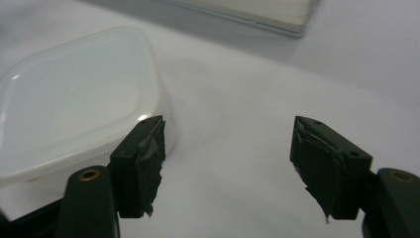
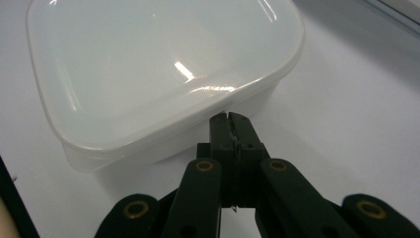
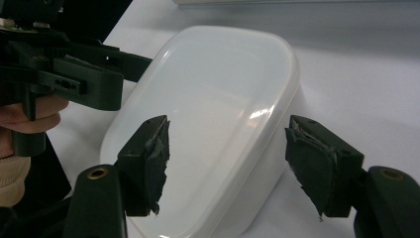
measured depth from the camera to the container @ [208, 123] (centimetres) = 11.3
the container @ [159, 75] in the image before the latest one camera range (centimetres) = 16.3
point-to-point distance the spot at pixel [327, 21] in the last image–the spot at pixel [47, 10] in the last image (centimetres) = 22.4
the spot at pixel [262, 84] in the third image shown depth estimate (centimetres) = 10.4
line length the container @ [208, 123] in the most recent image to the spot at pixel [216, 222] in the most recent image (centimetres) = 4.7
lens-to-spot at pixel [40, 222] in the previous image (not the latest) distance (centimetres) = 14.0
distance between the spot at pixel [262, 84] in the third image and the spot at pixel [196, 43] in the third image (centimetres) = 6.5
